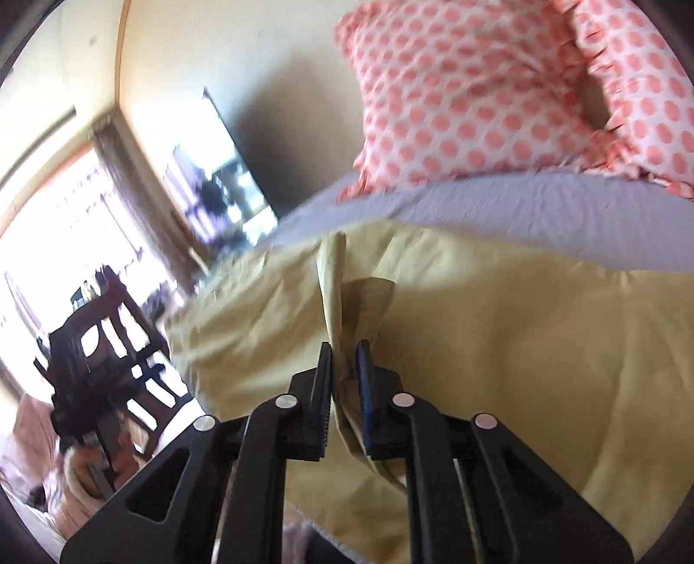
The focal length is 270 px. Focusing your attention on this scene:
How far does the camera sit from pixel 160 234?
256.0 centimetres

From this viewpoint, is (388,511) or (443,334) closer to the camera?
(388,511)

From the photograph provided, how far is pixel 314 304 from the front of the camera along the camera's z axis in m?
0.246

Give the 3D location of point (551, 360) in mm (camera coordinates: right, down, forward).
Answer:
(116, 44, 113)

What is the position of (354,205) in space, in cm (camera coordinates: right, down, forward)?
(1.4, -13.4, 45.6)

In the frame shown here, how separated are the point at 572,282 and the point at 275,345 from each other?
24.3 centimetres

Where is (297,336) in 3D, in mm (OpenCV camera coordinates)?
(-42, 47, 226)

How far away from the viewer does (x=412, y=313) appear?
0.179 m

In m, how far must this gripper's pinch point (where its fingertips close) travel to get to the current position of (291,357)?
0.097

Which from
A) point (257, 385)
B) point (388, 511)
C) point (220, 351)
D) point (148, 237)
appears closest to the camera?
point (388, 511)

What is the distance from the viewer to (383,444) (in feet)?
0.205

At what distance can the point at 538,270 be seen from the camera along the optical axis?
0.155m

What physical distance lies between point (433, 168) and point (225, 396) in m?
0.403

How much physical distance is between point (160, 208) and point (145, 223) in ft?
0.841

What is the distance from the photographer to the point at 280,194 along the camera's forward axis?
1068 millimetres

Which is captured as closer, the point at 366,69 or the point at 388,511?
the point at 388,511

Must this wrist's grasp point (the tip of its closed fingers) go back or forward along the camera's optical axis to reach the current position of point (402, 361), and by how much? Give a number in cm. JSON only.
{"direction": "forward", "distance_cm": 2.8}

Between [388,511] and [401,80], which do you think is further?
[401,80]

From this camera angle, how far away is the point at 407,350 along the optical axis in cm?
16.1

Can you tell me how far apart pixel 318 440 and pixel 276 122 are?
96.5 cm

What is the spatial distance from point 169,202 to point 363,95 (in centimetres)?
314.8

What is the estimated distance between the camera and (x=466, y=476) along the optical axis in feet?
0.182

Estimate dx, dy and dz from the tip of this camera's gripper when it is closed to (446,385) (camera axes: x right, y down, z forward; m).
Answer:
(0.055, 0.021, 0.005)

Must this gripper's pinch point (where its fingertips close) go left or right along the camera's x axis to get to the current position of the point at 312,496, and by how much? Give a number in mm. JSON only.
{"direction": "left", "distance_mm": 20}

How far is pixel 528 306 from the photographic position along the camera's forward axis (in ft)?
0.469

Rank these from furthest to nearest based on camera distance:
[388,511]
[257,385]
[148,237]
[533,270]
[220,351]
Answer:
[148,237]
[220,351]
[257,385]
[533,270]
[388,511]

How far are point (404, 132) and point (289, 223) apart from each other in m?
0.304
